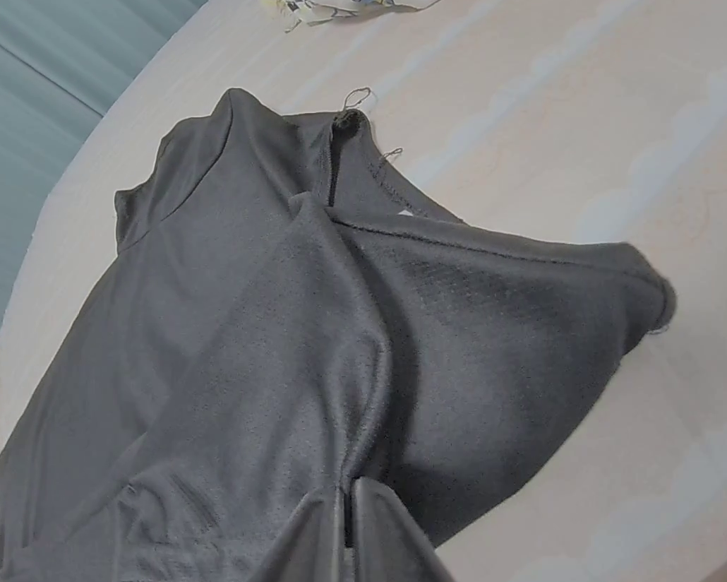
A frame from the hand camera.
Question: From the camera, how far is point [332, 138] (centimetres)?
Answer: ~18.8 centimetres

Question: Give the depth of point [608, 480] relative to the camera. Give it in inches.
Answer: ~3.3 inches

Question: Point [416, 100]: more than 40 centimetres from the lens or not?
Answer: No

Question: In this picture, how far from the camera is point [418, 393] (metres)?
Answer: ~0.112 metres

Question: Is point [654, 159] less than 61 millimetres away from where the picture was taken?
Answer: No

